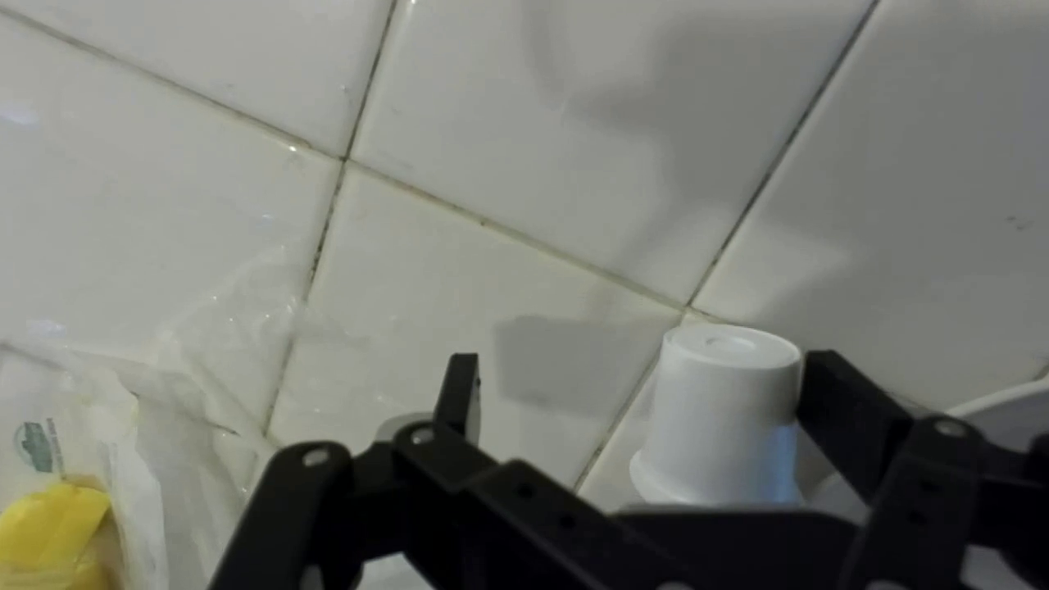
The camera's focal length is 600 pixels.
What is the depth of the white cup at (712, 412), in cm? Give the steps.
Physical size ≈ 3.8 cm
Edges: (650, 412), (795, 414)
Size in pixels = √((795 − 650)² + (414 − 412)²) = 145 px
Distance = focal length × physical size ÷ size in pixels = 600 × 3.8 ÷ 145 = 15.7 cm
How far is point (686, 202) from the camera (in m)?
0.17
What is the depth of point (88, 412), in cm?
21.7
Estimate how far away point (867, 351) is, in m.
0.18
